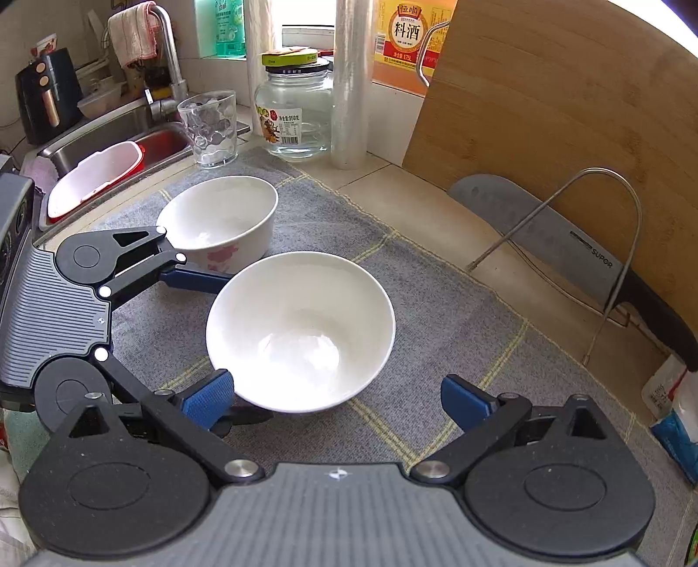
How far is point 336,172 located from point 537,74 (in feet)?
0.906

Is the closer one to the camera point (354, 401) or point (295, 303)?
point (354, 401)

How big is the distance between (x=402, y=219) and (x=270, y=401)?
0.247 metres

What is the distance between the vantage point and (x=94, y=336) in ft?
0.427

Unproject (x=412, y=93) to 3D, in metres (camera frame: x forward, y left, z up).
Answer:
(0.335, -0.091, 0.251)

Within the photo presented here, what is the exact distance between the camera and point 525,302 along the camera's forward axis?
0.270 metres

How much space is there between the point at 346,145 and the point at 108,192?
350mm

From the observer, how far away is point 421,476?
0.170 feet

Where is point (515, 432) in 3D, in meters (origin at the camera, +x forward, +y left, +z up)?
(0.072, -0.047, -0.036)

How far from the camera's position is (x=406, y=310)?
26.1 cm

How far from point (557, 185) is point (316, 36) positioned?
0.557 meters

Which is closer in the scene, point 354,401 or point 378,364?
point 378,364

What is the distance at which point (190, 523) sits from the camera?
36mm

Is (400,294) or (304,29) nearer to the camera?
(400,294)

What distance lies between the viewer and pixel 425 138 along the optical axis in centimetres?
27.8

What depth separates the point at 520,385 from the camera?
219 mm

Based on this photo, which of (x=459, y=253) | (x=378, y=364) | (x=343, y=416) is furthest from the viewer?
(x=459, y=253)

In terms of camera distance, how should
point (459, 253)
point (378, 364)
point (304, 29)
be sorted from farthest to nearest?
point (304, 29)
point (459, 253)
point (378, 364)

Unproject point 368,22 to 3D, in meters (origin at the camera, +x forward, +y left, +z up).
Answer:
(0.255, -0.033, 0.298)

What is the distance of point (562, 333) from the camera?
24.8 centimetres

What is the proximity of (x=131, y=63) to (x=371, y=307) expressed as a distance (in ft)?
2.285

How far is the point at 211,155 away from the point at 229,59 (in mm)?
365

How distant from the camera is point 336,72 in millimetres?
315
